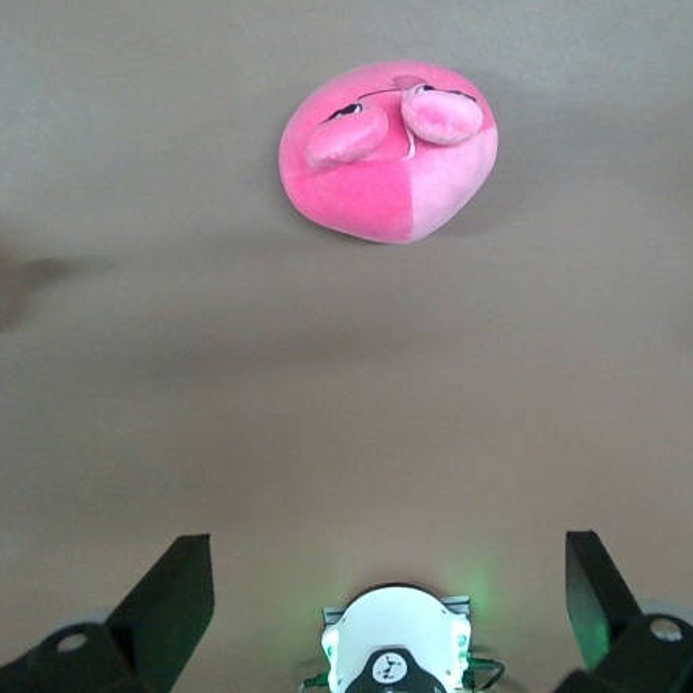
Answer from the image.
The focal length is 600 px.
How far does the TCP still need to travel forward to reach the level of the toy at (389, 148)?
11.6 inches

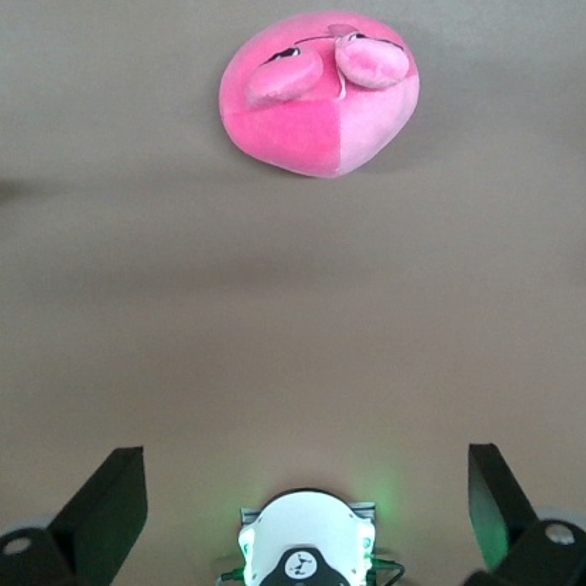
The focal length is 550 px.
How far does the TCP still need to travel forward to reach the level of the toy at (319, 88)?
11.6 inches

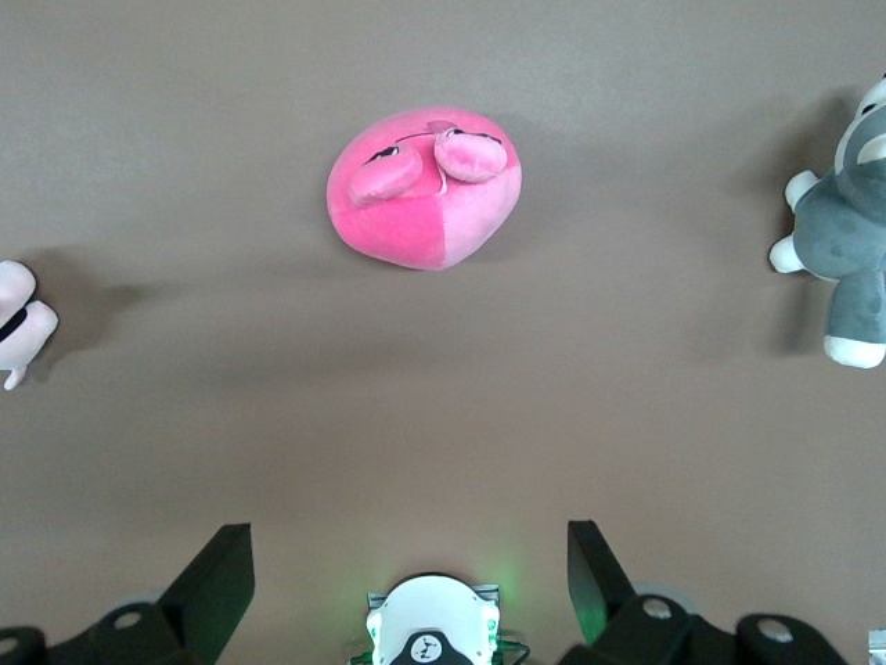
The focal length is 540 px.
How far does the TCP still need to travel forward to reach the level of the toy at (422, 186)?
11.6 inches

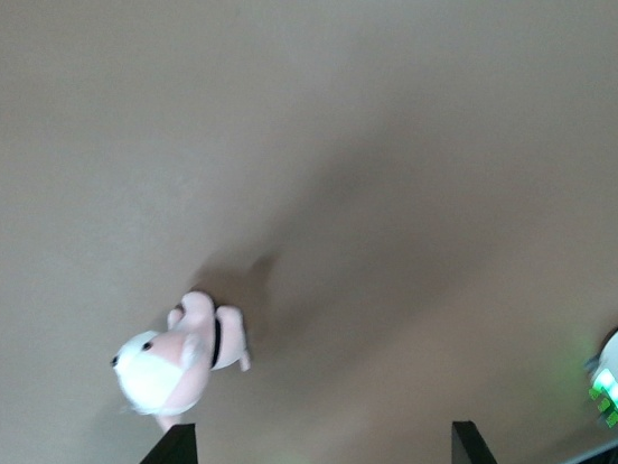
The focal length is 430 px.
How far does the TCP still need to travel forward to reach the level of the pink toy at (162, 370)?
14.0 inches

